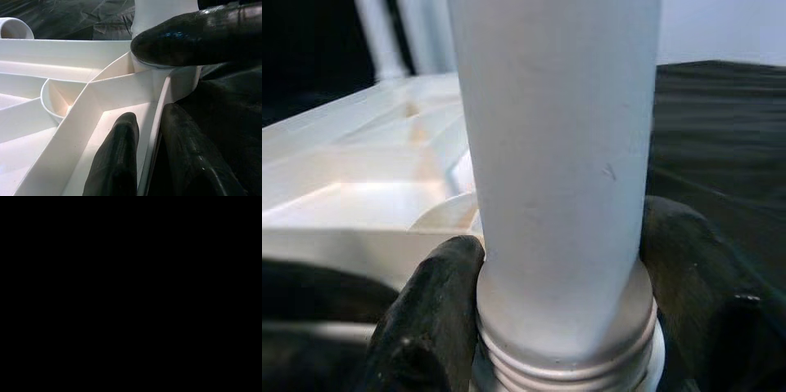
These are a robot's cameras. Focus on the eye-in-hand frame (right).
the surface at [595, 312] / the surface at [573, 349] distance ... 1 cm
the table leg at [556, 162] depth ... 6 cm
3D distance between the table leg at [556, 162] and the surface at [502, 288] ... 3 cm
